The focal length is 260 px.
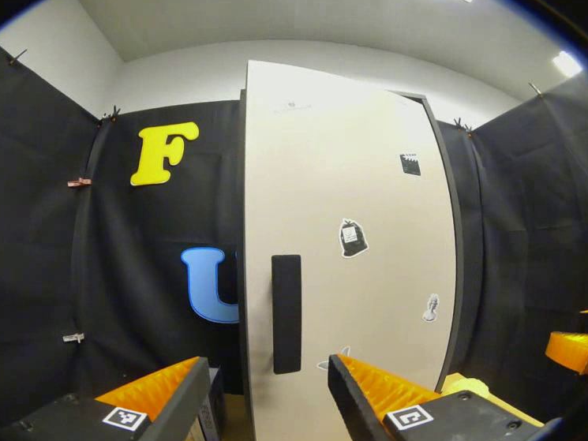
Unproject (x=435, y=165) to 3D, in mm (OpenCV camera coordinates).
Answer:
(260, -118, 403)

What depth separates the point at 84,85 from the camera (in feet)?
2.719

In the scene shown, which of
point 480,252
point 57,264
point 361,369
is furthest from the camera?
point 480,252

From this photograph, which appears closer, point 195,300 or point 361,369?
point 361,369

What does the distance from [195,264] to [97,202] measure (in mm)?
538

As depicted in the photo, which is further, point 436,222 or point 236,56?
point 236,56

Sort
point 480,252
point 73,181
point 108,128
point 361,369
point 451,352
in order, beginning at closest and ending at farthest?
point 361,369 < point 451,352 < point 73,181 < point 108,128 < point 480,252

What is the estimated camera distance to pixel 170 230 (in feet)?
2.745

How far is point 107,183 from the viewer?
0.842 m

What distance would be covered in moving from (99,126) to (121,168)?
361 millimetres

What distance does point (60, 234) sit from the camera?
665mm

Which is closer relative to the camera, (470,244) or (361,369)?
(361,369)

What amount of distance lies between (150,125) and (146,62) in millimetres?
754

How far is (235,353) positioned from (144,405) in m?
0.846

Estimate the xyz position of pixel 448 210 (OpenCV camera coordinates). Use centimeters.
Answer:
(27.5, -2.6, 38.9)

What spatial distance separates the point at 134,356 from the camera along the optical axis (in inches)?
28.48

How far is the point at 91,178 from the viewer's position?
2.699 ft

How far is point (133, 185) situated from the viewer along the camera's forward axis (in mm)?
857

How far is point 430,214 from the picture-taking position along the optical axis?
14.93 inches

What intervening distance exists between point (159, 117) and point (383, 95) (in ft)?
3.154

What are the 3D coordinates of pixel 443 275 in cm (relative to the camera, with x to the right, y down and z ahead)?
(25.5, 9.9, 36.5)

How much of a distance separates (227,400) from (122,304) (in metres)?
0.581

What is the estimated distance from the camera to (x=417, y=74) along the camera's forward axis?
1.106m
